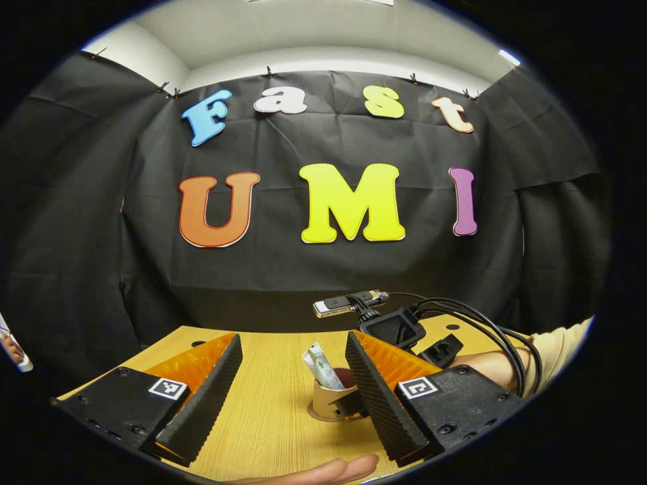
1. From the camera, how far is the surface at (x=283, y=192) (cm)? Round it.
66 centimeters
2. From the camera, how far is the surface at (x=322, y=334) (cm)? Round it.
63 centimeters
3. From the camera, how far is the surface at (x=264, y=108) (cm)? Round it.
67 centimeters
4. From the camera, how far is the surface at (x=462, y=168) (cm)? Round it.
71 centimeters
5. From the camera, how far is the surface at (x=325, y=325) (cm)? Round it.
65 centimeters
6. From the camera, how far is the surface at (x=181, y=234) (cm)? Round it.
57 centimeters
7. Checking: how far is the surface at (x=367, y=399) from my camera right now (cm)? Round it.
8 centimeters
